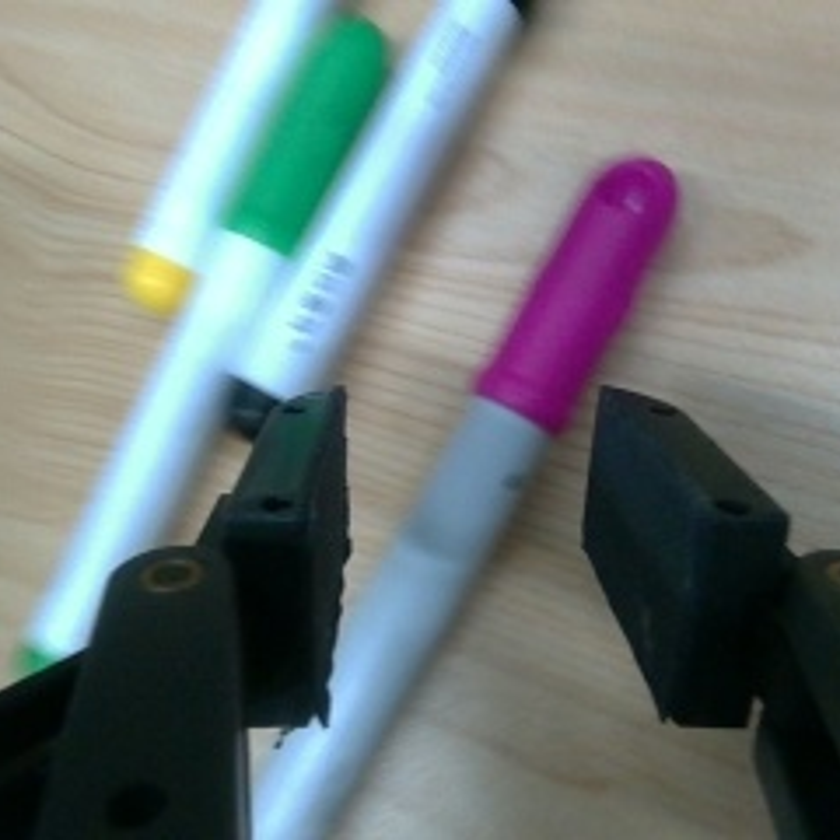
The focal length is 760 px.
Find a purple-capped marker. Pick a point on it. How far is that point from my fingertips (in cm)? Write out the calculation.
Where the fingertips would meet: at (454, 477), depth: about 11.2 cm
Purple-capped marker: at (533, 383), depth: about 12.2 cm
Ahead = object depth - fingertip depth = 12.2 - 11.2 = 1.0 cm
Right of the fingertips: about 1.4 cm
Down from the fingertips: about -1.4 cm
Straight-line distance = sqrt(ahead^2 + right^2 + down^2) = sqrt(1.0^2 + 1.4^2 + (-1.4)^2) = 2.2 cm
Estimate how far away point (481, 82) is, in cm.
13.5
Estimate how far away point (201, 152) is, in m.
0.14
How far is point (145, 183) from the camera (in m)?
0.16
